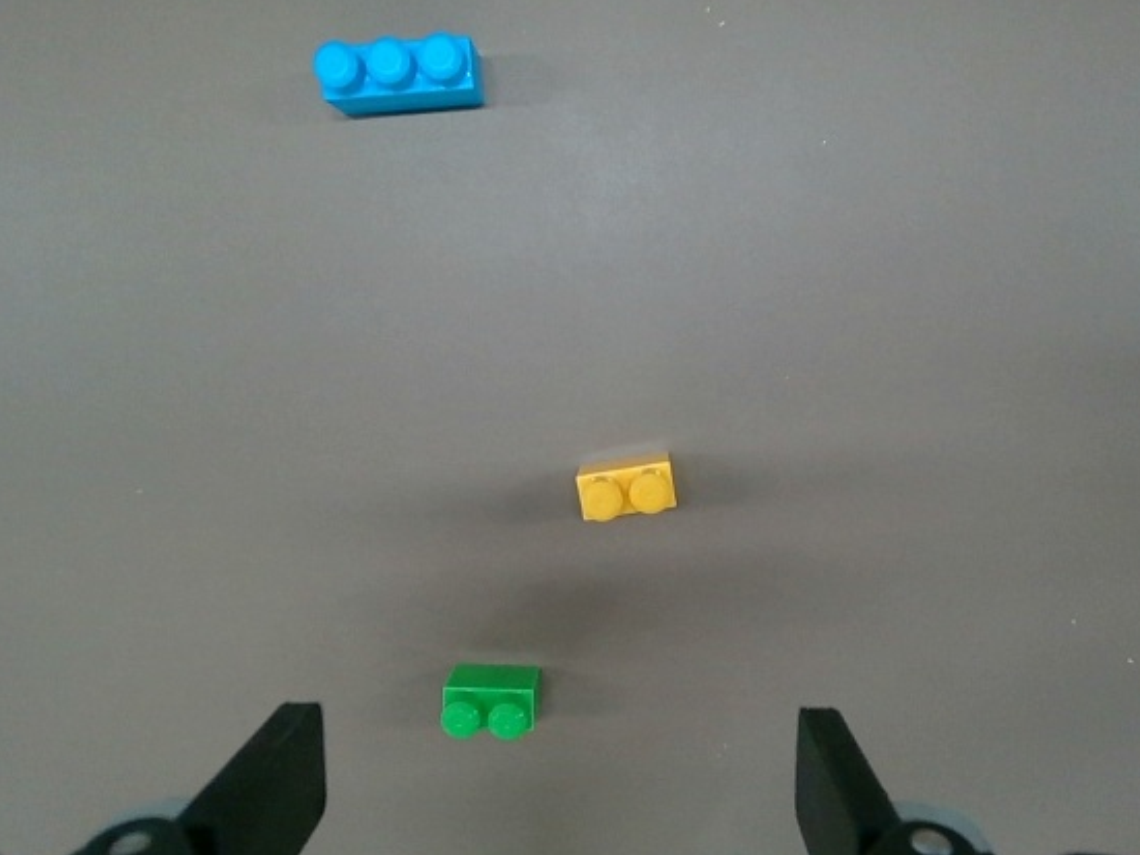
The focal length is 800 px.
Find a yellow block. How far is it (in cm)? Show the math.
Position in the image: (634, 485)
Endpoints: (580, 496), (672, 480)
Size in the image = sqrt((672 - 580)^2 + (496 - 480)^2) = 93 px
Actual size ≈ 5.9 cm
Distance from the camera = focal length * actual size / size in the image = 800 * 5.9 / 93 = 50.8 cm
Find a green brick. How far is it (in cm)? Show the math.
Position in the image: (487, 696)
Endpoints: (443, 701), (538, 701)
Size in the image = 538 - 443 = 95 px
Actual size ≈ 6.5 cm
Distance from the camera = focal length * actual size / size in the image = 800 * 6.5 / 95 = 54.7 cm
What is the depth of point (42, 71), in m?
0.526
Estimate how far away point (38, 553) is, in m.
0.575
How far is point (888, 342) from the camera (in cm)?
54.7
